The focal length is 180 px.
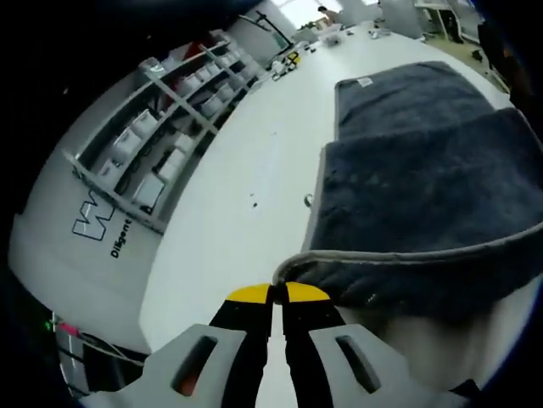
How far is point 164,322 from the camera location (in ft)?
1.043

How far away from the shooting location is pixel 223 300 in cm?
26.4

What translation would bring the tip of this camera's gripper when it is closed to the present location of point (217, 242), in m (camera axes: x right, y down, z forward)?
(-0.123, 0.035, 0.256)

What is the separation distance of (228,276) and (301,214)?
0.544 feet

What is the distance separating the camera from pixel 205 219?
1.621 feet

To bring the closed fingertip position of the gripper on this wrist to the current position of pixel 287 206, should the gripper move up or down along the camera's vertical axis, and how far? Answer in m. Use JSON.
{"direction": "up", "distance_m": 0.047}

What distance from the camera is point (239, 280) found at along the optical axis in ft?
0.889

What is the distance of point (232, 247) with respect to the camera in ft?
1.100

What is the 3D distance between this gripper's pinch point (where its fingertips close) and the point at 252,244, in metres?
0.188

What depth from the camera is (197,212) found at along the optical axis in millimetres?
572

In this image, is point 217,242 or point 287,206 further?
point 217,242

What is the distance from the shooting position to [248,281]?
0.852 ft

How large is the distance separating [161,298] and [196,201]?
38.0 centimetres

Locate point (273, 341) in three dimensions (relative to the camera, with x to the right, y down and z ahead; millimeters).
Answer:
(-1, 165, 172)

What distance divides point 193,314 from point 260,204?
266 mm

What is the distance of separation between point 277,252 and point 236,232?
0.420ft

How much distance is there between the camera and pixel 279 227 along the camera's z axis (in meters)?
0.293

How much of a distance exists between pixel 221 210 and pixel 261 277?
0.856 ft

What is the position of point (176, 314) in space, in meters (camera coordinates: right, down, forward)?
(-0.227, 0.253, 0.313)

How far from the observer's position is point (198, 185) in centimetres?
77.9

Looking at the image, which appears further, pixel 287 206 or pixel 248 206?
pixel 248 206

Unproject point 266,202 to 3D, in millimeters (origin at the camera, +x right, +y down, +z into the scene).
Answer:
(-15, -2, 357)

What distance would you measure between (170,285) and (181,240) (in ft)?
0.532

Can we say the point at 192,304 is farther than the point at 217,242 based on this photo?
No
